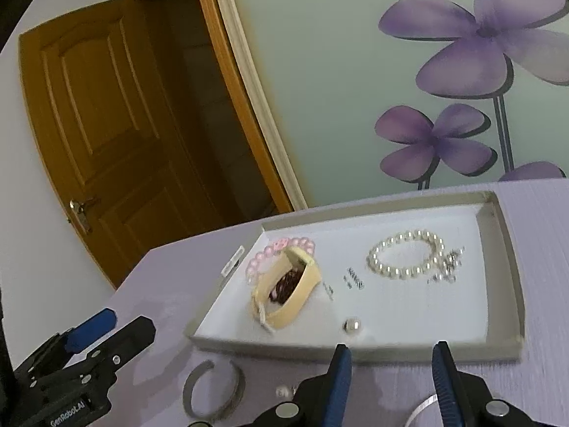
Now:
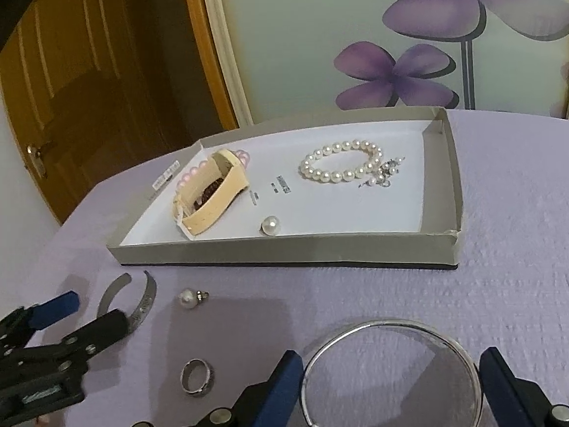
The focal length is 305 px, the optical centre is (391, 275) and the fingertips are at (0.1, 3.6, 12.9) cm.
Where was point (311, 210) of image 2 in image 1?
[387, 310]
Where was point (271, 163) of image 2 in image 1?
[338, 252]
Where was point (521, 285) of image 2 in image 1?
out of view
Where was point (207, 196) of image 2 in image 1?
[284, 291]
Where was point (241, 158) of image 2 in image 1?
[308, 249]
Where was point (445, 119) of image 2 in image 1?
[496, 202]
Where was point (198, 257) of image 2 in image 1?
[288, 356]
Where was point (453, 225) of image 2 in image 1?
[517, 328]
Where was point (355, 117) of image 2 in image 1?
[412, 203]
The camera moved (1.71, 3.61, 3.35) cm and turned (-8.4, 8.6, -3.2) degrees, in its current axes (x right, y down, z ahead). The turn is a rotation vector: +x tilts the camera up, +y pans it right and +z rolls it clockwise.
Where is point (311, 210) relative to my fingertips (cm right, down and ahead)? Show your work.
In image 1: (387, 310)
Lens distortion: small
Corrected for the turn = (387, 310) rotated by (8.4, -8.6, 3.2) degrees = (340, 264)
Parallax in y = 264 − 210 = 54 px
Pixels from centre = 264 − 275 = -11 px
Depth = (focal length × move down − pixels from centre × move ahead) / parallax = (305 × 3.61 − (-11) × 3.35) / 54 = (1101.05 − (-36.85)) / 54 = 1137.9 / 54 = 21.1 cm
Right of the camera ≈ -5.8 cm
Down from the camera ≈ -4.7 cm
Offset = (right, down, depth) − fingertips = (-5.8, -4.7, 21.1) − (0.1, 3.6, 12.9) = (-5.9, -8.3, 8.2) cm
Between the fingers? no
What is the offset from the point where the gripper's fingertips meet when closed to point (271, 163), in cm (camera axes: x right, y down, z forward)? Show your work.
In image 1: (338, 252)
Lens distortion: too large to triangulate
Depth ≈ 26.6 cm
Right of the camera ≈ -11.7 cm
Down from the camera ≈ -11.0 cm
Offset = (right, down, depth) − fingertips = (-11.7, -11.0, 26.6) − (0.1, 3.6, 12.9) = (-11.8, -14.6, 13.7) cm
Between the fingers? no
